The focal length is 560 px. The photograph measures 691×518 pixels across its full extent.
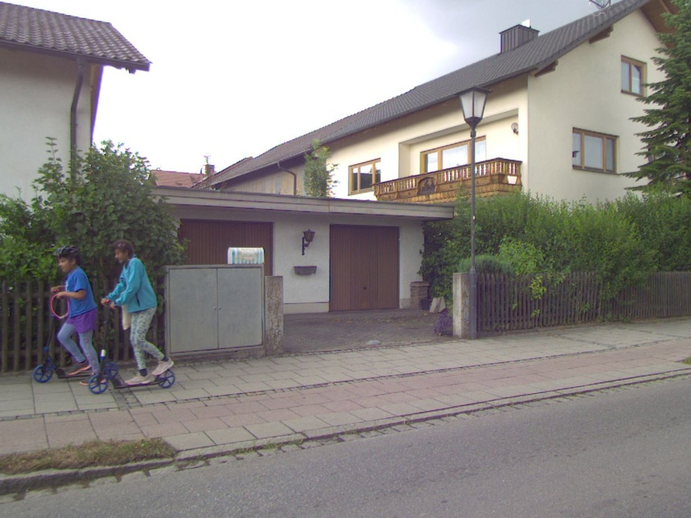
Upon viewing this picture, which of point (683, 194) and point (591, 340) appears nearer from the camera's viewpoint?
point (591, 340)

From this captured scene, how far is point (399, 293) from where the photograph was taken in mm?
16196

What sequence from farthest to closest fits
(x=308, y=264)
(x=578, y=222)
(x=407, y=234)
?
(x=407, y=234) → (x=308, y=264) → (x=578, y=222)

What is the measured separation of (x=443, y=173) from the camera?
61.7 feet

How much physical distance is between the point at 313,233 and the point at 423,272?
12.2 ft

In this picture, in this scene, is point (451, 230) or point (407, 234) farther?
point (407, 234)

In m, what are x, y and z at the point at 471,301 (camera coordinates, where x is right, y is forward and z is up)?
(2.34, 10.42, -0.76)

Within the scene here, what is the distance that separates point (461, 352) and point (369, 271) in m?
7.74

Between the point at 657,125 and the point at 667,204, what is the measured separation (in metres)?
3.07

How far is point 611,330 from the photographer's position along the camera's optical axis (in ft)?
34.1

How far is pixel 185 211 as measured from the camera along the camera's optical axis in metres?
12.8

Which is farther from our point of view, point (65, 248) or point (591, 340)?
point (591, 340)

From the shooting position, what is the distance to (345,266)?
15.4 metres

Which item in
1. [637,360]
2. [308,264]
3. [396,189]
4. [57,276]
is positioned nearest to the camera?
[57,276]

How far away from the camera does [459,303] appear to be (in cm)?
971

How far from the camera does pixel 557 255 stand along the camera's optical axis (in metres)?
12.5

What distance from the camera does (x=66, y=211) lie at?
6.75 m

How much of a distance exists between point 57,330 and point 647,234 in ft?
47.3

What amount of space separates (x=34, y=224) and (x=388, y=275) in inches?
419

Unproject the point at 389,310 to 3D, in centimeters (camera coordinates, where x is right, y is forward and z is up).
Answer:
(113, 1456, -128)

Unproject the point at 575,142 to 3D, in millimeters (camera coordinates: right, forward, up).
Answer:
(7770, 19079, 3788)

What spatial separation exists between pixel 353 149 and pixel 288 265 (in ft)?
39.8

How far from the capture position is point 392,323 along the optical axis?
1151 cm
